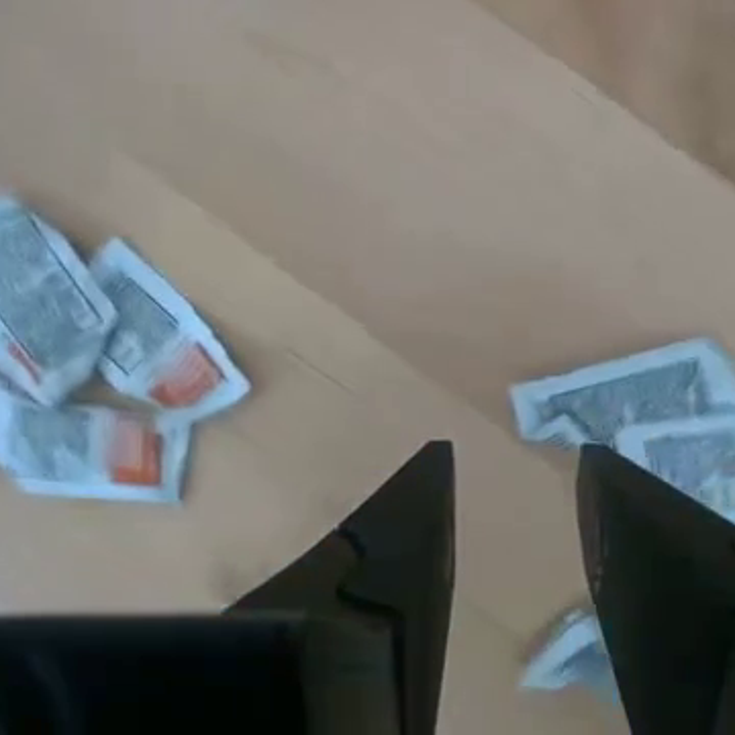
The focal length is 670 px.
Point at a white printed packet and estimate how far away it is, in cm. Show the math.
Pixel: (168, 366)
Edge pixels: (111, 384), (190, 305)
Apparent span = √((190 - 111)² + (384 - 305)²) = 112 px
Real span ≈ 3.3 cm
Distance = focal length × real span / apparent span = 670 × 3.3 / 112 = 19.7 cm
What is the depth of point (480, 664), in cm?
19.0
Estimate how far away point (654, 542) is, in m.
0.080
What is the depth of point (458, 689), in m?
0.192
